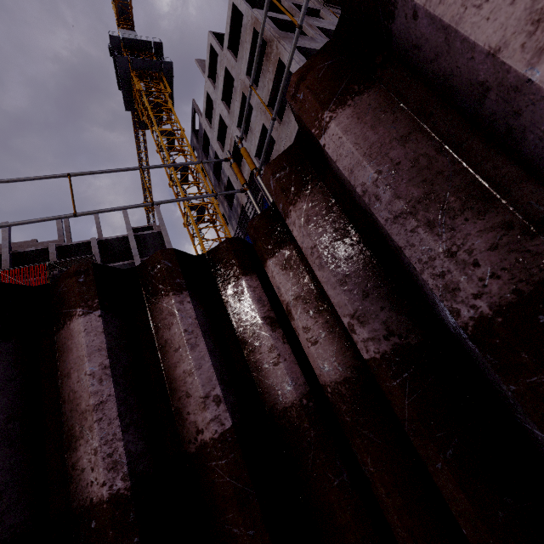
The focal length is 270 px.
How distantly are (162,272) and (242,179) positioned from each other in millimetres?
1559

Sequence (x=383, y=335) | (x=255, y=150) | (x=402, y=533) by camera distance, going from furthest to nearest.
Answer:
(x=255, y=150) → (x=402, y=533) → (x=383, y=335)

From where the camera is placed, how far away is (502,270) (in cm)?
75

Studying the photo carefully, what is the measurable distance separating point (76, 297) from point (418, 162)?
1.84m

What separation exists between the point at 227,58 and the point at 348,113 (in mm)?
27236

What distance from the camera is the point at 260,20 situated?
17.2 m

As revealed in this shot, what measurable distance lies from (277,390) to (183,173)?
82.5ft

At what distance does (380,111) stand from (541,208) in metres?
0.61

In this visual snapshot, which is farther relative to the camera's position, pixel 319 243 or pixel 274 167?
pixel 274 167

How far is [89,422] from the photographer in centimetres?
131

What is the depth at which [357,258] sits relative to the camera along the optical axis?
1284 millimetres

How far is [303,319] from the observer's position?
1.70 m

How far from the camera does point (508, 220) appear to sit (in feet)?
2.53

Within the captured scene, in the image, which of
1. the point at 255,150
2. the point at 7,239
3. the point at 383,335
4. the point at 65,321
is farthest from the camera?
the point at 7,239

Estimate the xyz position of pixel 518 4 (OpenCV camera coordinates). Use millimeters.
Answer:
(520, -563, 573)

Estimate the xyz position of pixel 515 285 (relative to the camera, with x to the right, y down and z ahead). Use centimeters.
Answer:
(66, 4, 74)

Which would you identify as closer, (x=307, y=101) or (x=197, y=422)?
(x=307, y=101)

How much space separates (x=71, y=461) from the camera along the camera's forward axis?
1.30m

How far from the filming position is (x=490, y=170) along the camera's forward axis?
0.80 meters

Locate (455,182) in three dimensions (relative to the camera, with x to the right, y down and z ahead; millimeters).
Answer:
(574, -281, 852)

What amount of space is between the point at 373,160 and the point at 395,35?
39 cm

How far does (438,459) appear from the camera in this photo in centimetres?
101
